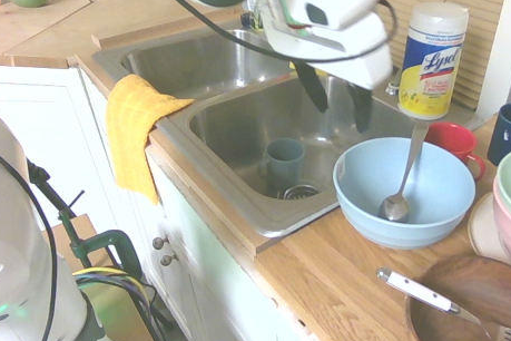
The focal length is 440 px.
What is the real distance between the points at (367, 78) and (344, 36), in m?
0.05
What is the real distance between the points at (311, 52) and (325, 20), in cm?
9.2
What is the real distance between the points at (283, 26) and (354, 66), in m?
0.13
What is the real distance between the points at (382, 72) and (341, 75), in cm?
5.9
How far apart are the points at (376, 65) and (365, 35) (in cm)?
3.4
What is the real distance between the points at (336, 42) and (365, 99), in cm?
8.3
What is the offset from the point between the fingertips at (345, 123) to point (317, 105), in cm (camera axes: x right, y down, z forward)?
-3.8, -2.6, 0.9
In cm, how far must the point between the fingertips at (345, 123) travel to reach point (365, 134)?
5.0
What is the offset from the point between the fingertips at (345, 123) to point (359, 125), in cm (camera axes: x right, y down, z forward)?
1.2, 0.7, -5.0
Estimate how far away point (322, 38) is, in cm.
49.4
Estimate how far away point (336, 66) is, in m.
0.50
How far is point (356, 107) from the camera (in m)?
0.54
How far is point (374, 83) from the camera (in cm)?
46.2
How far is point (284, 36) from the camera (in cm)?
55.4
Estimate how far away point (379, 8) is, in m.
0.44
